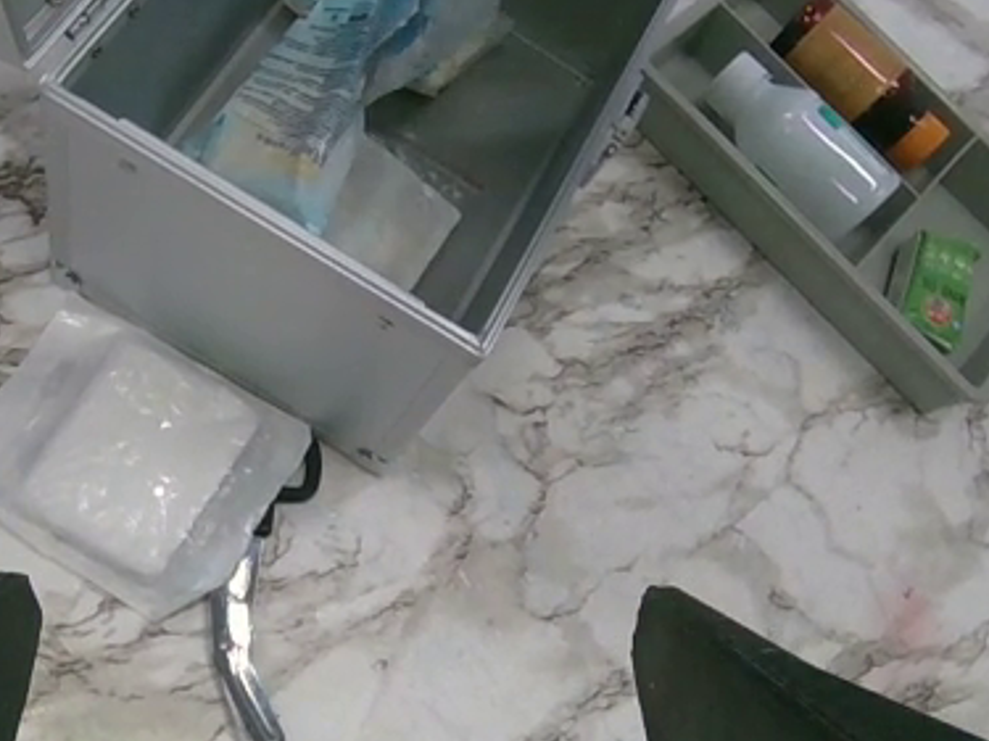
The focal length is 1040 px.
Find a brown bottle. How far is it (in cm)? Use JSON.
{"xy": [826, 46], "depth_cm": 51.7}
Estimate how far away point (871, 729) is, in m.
0.09
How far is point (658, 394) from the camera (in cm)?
47.3
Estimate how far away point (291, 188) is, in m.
0.40
